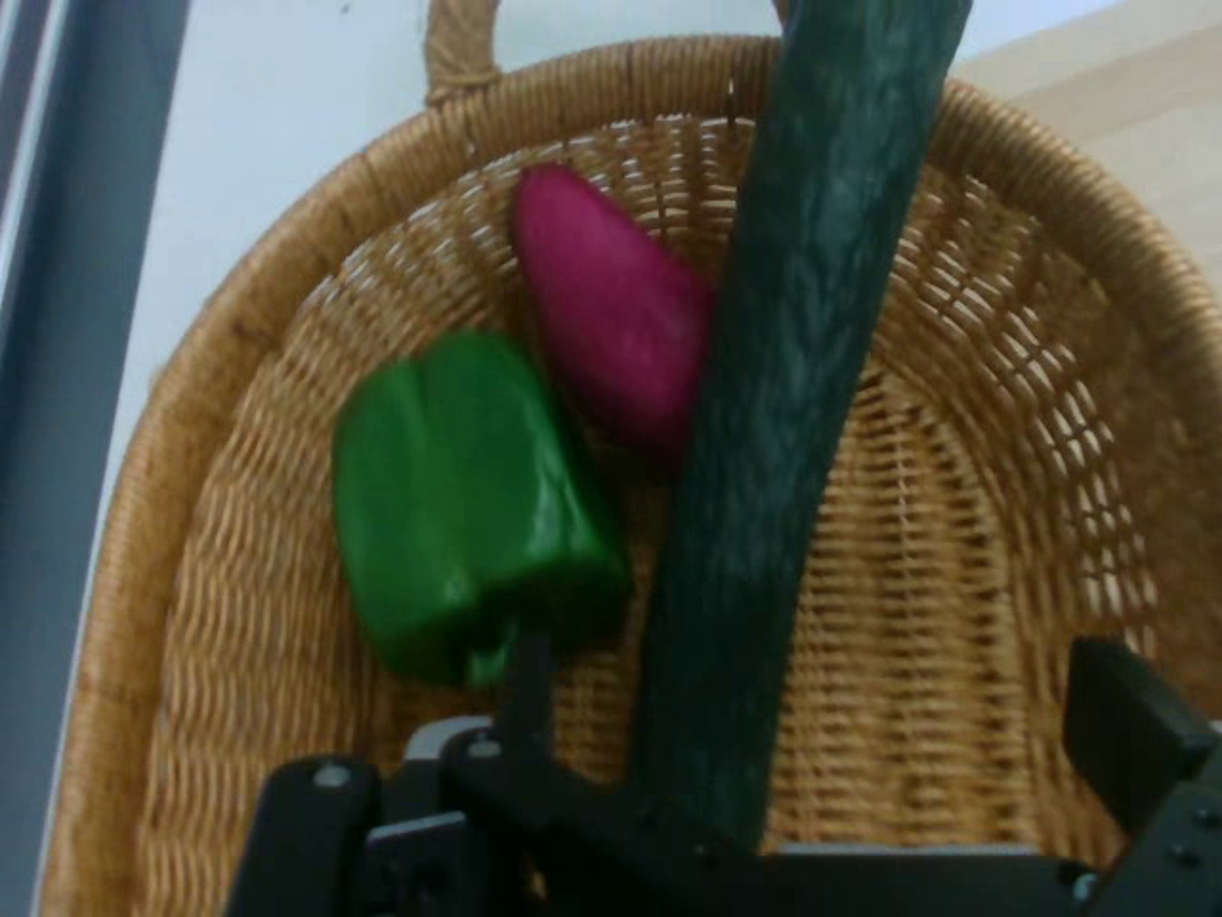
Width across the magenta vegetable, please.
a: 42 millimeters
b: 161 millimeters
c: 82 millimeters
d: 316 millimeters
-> a
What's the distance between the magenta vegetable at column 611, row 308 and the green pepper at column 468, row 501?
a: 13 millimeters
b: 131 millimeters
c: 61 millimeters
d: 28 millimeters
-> c
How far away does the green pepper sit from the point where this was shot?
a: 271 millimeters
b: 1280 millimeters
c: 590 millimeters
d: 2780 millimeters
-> a
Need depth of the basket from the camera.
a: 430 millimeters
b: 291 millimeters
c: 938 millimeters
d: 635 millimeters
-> b
